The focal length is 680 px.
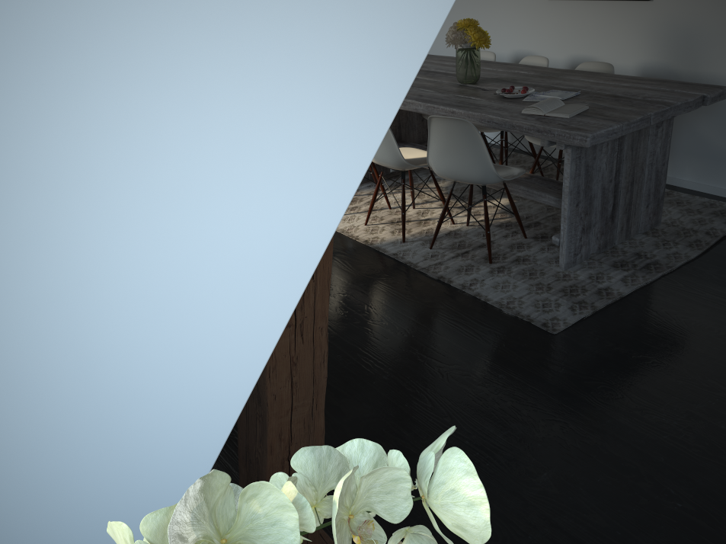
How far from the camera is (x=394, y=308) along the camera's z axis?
3.27 m

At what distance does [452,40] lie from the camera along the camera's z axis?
391 centimetres

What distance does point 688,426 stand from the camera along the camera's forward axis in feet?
7.72

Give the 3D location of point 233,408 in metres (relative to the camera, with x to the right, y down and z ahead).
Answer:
(-0.13, 0.14, 0.68)

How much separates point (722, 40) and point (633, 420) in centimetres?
265

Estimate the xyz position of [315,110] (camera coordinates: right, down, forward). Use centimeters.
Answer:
(-4, -15, 63)

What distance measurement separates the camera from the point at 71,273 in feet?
1.78

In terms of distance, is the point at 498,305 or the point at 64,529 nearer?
the point at 64,529

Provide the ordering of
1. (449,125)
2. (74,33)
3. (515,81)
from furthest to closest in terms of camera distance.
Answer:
(515,81) → (449,125) → (74,33)

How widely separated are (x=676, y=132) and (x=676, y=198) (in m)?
0.44

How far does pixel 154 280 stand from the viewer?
1.93 ft

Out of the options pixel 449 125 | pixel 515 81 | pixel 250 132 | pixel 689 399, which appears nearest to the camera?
pixel 250 132

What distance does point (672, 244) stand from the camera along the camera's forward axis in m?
3.64

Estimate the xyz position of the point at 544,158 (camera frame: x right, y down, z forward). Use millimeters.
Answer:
(1389, -872, 5192)

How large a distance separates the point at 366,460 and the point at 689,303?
312cm

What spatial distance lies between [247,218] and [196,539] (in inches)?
15.1

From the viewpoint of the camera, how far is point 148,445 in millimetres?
637

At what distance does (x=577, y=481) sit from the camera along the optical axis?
7.09ft

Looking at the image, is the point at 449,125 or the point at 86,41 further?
the point at 449,125

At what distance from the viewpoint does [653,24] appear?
4.22 metres

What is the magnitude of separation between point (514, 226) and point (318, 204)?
3.51 m

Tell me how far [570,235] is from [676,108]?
77 centimetres

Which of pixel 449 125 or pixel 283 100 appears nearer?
pixel 283 100
